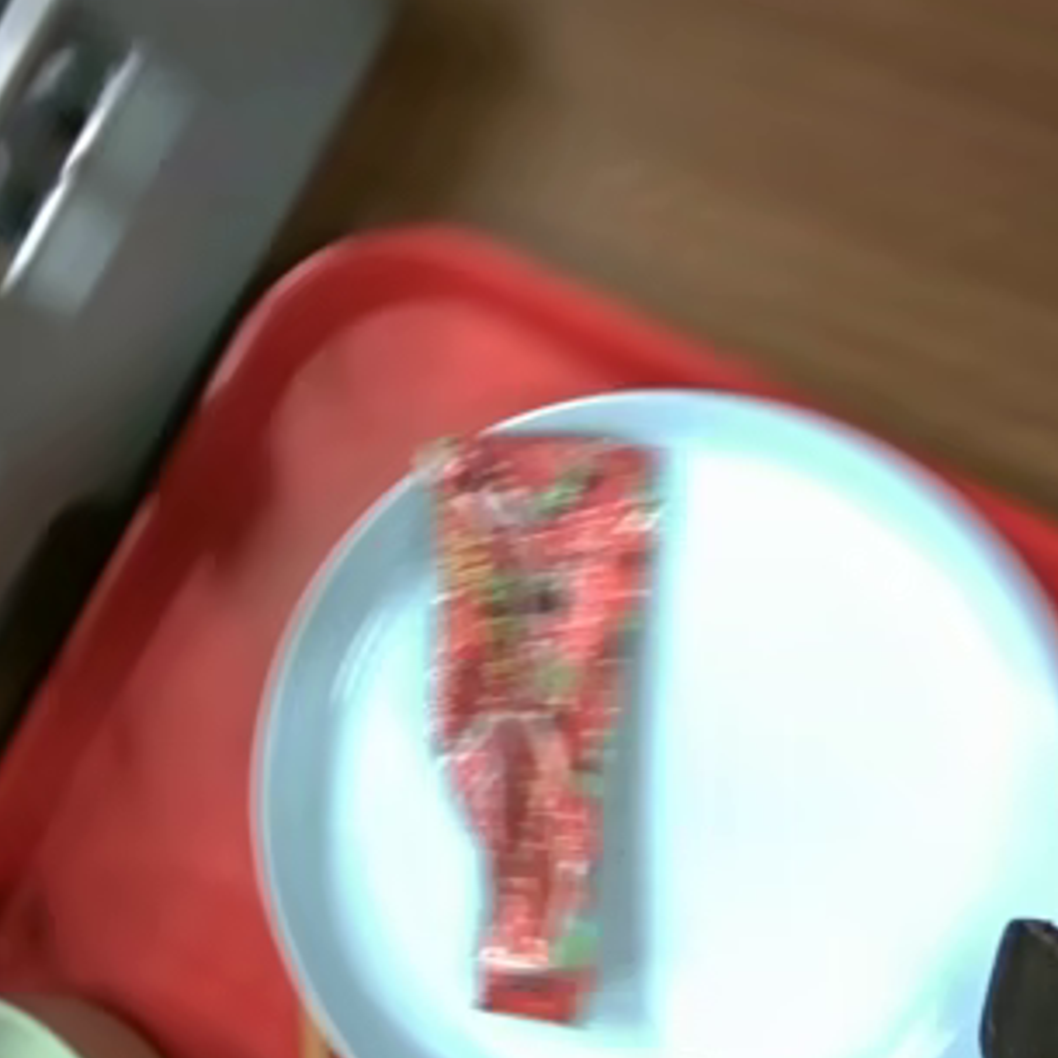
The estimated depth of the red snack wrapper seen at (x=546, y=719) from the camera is 26.1 cm.
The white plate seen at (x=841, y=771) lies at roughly 25.6 cm from the camera.
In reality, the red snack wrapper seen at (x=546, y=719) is 4.1 cm wide.
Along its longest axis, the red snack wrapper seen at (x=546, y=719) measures 13.4 cm.
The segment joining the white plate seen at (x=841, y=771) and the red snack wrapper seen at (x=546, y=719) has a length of 6.8 cm.
